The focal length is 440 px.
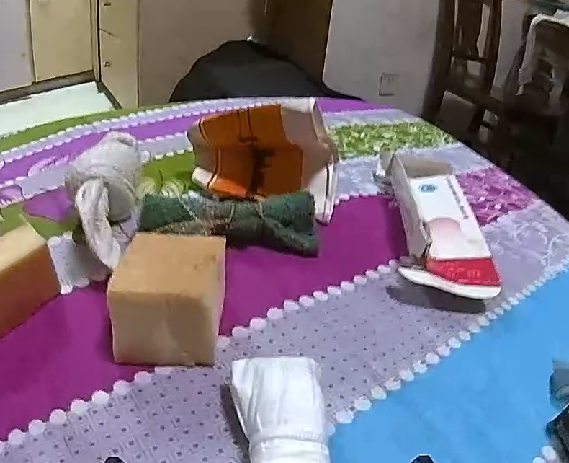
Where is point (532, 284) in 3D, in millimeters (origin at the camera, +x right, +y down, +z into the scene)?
(148, 24, 235)

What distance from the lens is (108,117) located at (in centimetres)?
40.4

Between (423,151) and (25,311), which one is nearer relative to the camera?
(25,311)

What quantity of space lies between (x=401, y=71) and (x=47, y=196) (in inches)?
62.95

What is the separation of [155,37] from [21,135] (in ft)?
4.006

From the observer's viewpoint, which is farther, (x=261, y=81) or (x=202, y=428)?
(x=261, y=81)

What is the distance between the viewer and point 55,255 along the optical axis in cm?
21.1

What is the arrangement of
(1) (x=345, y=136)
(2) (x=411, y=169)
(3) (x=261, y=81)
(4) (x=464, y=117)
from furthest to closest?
(4) (x=464, y=117), (3) (x=261, y=81), (1) (x=345, y=136), (2) (x=411, y=169)

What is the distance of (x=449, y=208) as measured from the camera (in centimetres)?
26.3

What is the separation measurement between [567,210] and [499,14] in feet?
3.078

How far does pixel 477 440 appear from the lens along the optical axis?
142 millimetres

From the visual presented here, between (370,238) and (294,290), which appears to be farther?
(370,238)

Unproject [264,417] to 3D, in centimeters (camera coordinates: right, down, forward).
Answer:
(-0.6, 5.5, 12.4)

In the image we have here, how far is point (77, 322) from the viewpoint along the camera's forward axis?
173 millimetres

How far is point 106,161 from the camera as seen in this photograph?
222mm

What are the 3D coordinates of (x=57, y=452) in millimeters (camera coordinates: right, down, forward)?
(-76, 69, 119)

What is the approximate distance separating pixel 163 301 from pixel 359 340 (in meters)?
0.083

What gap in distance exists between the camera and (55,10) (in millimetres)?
2286

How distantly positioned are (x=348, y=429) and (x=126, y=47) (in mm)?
1751

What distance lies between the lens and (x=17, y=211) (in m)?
0.249

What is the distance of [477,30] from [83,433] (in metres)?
1.945

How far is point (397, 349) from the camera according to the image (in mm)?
178

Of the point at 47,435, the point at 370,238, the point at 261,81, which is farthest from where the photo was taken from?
the point at 261,81
